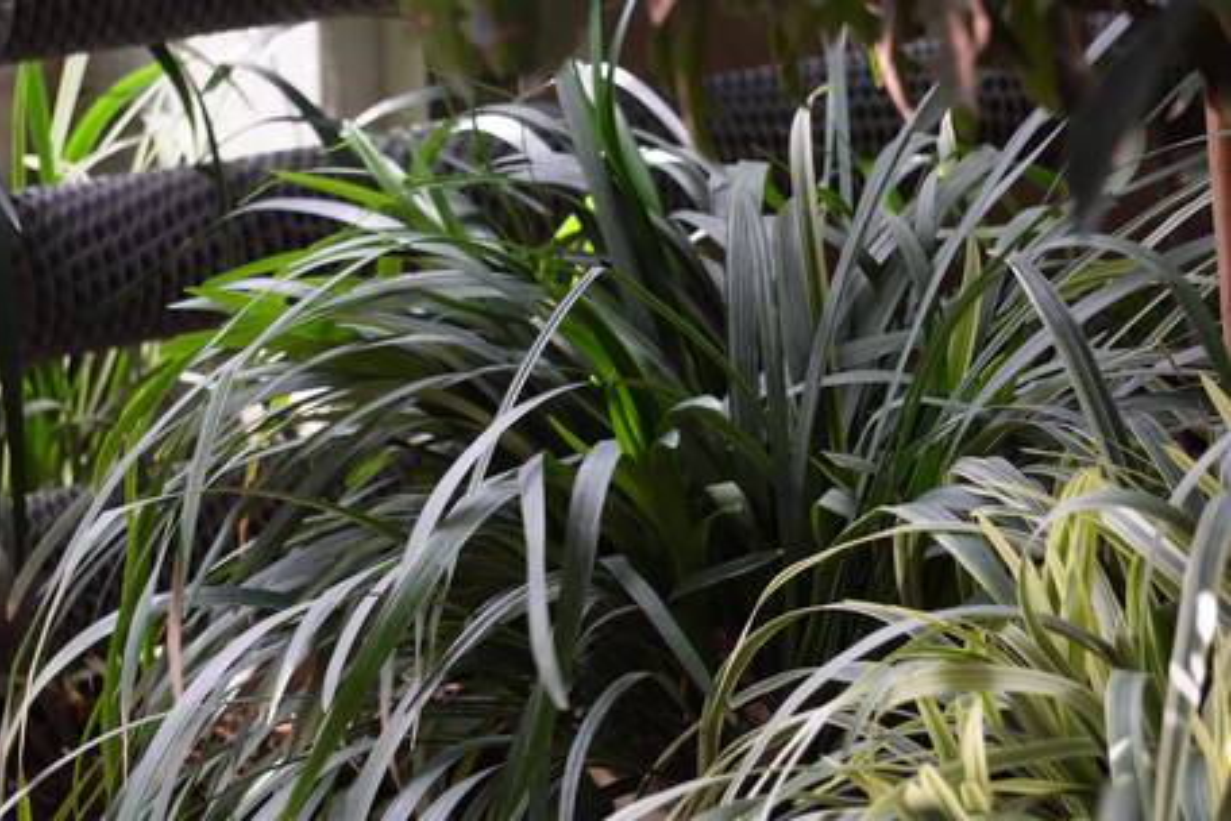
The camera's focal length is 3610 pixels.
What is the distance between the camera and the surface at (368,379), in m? Depth: 2.38 meters.
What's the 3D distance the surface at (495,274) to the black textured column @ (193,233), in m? I get 0.52 meters.
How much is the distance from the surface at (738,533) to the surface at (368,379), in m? Roughly 0.26 meters in a straight line.
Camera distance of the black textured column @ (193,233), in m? 2.82 meters, roughly.
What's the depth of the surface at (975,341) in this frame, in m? I'd say 2.36 meters.
